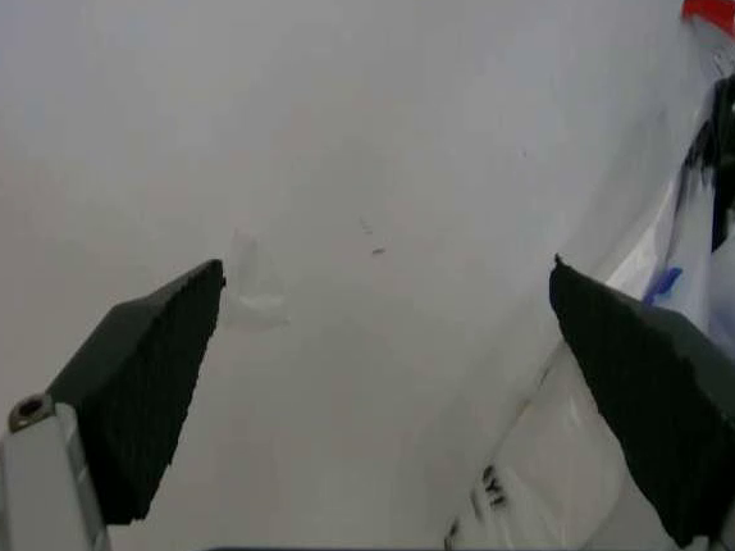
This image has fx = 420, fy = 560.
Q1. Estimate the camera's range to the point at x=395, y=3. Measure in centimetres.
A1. 35.7cm

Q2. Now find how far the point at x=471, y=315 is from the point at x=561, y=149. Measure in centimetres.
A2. 14.3cm

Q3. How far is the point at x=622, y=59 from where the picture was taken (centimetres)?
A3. 38.5cm

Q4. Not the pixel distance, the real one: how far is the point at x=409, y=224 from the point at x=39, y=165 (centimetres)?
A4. 33.2cm

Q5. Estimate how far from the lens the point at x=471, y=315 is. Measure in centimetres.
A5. 41.6cm

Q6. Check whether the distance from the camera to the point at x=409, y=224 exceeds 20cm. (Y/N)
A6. Y

